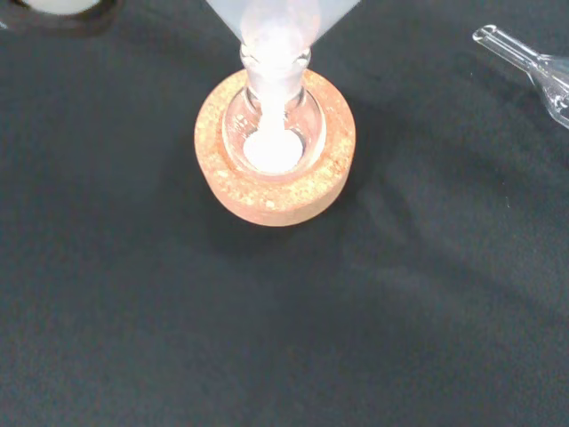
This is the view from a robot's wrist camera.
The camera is 0.27 m above the work surface.
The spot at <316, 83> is 0.03 m above the work surface.
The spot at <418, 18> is 0.00 m above the work surface.
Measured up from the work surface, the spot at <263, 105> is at 0.07 m.
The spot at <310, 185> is 0.03 m above the work surface.
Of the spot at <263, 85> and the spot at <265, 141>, the spot at <265, 141> is lower.
